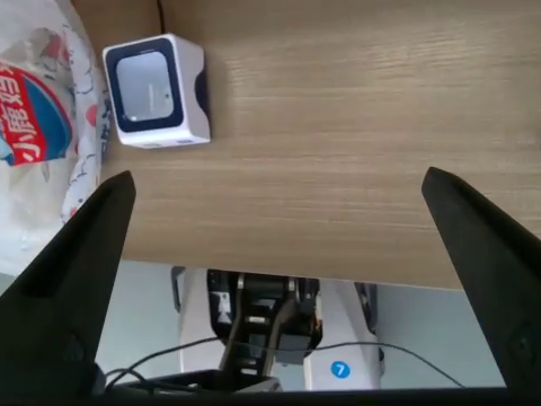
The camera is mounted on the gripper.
How far away does the point at (515, 42) sit from the point where this was shot?
Answer:
31.3 cm
Depth estimate for the point at (414, 100), please.
Answer:
33.9 cm
distance camera the point at (275, 232)
Answer:
38.8 cm
What's the camera's distance to the point at (411, 123)?
Answer:
34.1 cm
Estimate the distance between the camera and the point at (283, 248).
Answer:
38.7 cm
How far into the scene is the point at (163, 248), counting from the camera?
Answer:
43.1 cm
Is the point at (397, 237) less than 66 cm out from the lens? Return a boolean.
Answer:
true
need distance the point at (163, 248) to the point at (275, 232)
Answer:
14.0 cm
